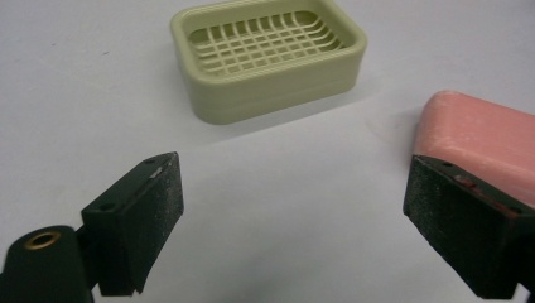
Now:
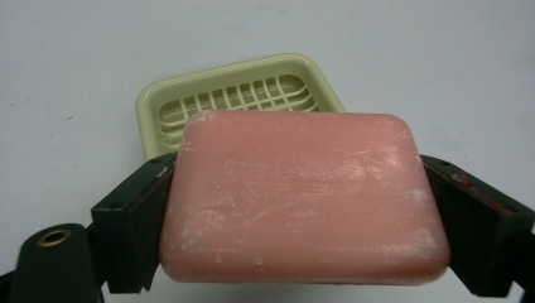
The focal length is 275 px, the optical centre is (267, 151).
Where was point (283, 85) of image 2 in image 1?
[298, 21]
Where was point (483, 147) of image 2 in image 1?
[489, 71]
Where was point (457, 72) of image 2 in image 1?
[458, 17]
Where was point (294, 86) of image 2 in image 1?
[309, 21]
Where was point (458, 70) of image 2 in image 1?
[459, 15]
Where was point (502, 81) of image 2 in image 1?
[502, 22]
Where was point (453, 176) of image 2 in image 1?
on the gripper
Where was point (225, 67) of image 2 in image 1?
out of view
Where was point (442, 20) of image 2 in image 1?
out of view
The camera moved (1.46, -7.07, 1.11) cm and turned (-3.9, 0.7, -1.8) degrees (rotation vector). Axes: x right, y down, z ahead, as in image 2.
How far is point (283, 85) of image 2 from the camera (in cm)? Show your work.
Same point in image 1: (298, 21)
Lens distortion: small
Corrected for the turn = (298, 21) rotated by (3.9, -0.7, 1.8) degrees = (300, -1)
Disparity in y = -1 − 85 = -86 px
Pixels from centre = -1 − 151 = -152 px
Depth = (focal length × move down − pixels from centre × move ahead) ÷ disparity = (275 × (-7.07) − (-152) × 1.11) ÷ (-86) = (-1944.25 − (-168.72)) ÷ (-86) = -1775.53 ÷ (-86) = 20.6 cm
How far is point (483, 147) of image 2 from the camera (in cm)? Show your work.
Same point in image 1: (489, 71)
Lens distortion: small
Corrected for the turn = (489, 71) rotated by (3.9, -0.7, 1.8) degrees = (491, 58)
Disparity in y = 58 − 147 = -89 px
Pixels from centre = 58 − 151 = -93 px
Depth = (focal length × move down − pixels from centre × move ahead) ÷ disparity = (275 × (-7.07) − (-93) × 1.11) ÷ (-89) = (-1944.25 − (-103.23)) ÷ (-89) = -1841.02 ÷ (-89) = 20.7 cm
